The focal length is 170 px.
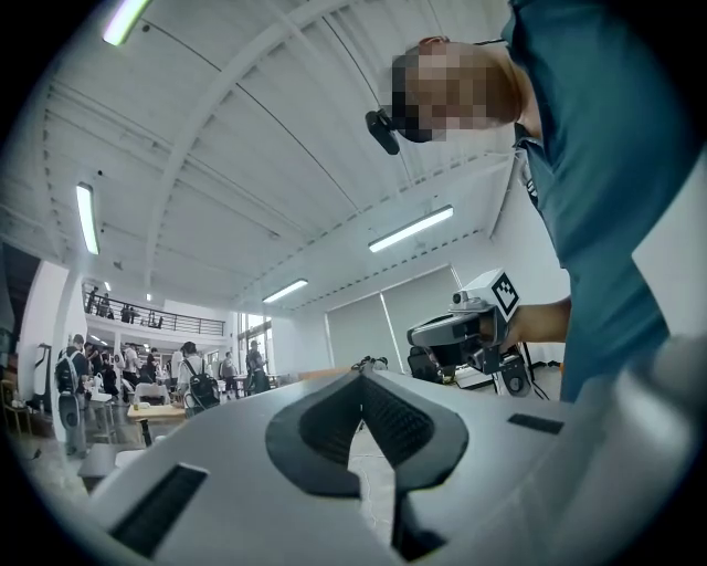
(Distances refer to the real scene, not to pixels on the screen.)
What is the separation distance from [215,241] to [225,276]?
991 mm

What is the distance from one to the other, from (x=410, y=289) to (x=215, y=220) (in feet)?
11.79

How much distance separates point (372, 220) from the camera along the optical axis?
218.4 cm

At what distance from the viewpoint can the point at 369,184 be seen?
1.65m

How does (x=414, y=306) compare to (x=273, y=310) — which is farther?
(x=273, y=310)

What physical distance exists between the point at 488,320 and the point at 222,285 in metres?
3.80

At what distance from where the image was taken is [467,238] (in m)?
3.07

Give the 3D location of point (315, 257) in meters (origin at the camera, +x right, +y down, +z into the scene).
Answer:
(-0.672, -0.469, 2.681)

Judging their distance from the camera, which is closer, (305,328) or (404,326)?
(404,326)

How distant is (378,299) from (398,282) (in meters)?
0.62

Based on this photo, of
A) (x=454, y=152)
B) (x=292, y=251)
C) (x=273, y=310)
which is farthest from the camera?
(x=273, y=310)

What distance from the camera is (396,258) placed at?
3327mm

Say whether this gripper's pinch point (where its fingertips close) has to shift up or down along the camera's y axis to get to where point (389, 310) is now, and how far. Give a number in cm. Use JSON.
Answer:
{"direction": "down", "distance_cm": 50.7}

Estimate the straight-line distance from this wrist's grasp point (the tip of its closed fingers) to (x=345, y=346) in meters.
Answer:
4.21

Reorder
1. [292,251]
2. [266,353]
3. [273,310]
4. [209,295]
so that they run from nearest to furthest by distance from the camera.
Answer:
[292,251]
[209,295]
[273,310]
[266,353]

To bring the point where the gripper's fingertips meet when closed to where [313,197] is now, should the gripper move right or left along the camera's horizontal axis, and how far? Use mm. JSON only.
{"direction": "left", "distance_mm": 474}

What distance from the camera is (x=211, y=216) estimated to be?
4.740ft

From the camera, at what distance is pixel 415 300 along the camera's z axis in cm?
351.5

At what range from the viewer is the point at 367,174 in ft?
5.03

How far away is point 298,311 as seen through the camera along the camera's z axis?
4.80 metres

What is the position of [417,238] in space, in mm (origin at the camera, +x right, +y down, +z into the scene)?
(1069, -835, 2792)

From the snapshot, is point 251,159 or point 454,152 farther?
point 454,152

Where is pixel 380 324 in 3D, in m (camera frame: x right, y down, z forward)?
(0.559, 0.900, 3.776)

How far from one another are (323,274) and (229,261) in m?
1.70

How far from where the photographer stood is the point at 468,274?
3.01 metres

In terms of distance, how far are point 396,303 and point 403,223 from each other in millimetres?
1891

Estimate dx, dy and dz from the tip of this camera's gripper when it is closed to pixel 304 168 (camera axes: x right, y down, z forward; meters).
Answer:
(-0.491, -1.143, 1.224)
